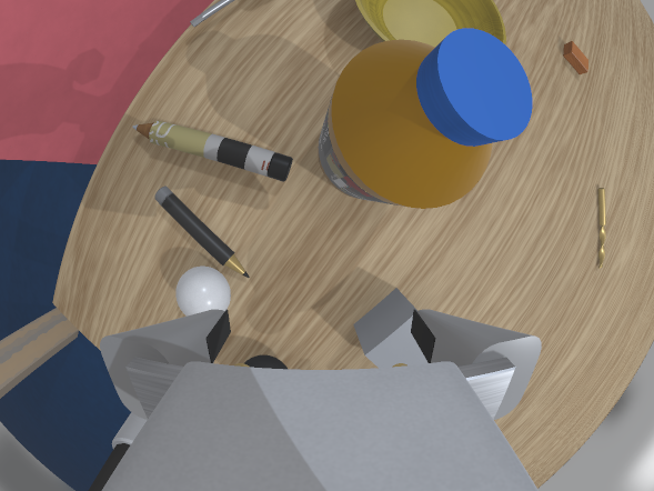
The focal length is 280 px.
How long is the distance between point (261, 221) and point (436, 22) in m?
0.22

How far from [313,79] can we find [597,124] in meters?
0.35

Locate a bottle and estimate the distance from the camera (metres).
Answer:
(399, 129), 0.074 metres

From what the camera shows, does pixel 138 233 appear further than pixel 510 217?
No

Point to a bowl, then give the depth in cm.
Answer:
(424,4), 16.3 cm

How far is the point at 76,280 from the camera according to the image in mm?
187

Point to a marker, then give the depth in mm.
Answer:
[198,230], 178 mm

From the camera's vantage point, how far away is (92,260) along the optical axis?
18.6 cm

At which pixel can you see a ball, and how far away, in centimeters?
[202,291], 16.2 centimeters

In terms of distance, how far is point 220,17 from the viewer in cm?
15.7

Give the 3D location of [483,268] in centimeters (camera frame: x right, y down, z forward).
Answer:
(13.7, 2.1, 21.6)

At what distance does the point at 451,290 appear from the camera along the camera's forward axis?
21.7cm

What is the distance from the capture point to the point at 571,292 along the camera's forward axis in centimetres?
23.7

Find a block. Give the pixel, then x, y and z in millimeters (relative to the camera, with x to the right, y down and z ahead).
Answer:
(390, 332), at (41, 57, 171)

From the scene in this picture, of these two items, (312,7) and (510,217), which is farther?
(510,217)

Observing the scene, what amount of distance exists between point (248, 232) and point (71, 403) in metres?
2.13

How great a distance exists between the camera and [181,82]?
0.545 ft

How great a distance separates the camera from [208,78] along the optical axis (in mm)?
168

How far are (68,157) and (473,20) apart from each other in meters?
0.78

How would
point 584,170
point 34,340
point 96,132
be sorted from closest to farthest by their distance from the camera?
point 584,170 → point 96,132 → point 34,340

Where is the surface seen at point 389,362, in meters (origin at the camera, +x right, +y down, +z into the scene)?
(0.043, 0.080, 0.174)

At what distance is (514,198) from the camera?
20.7 centimetres
